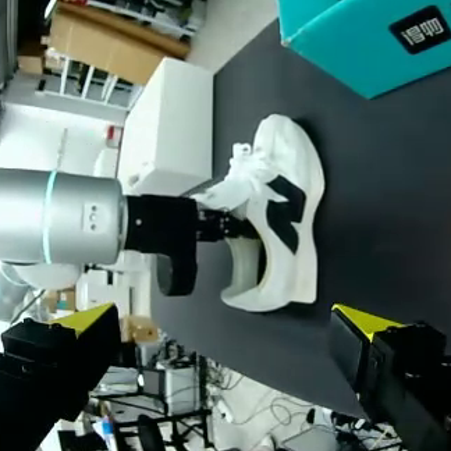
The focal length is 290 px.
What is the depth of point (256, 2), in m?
2.067
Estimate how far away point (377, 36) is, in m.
0.225
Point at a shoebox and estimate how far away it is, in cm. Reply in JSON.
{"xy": [421, 10], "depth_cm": 17.6}
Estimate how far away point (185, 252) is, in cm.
31.5
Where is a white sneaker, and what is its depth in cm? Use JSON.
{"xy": [272, 187], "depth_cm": 38.8}
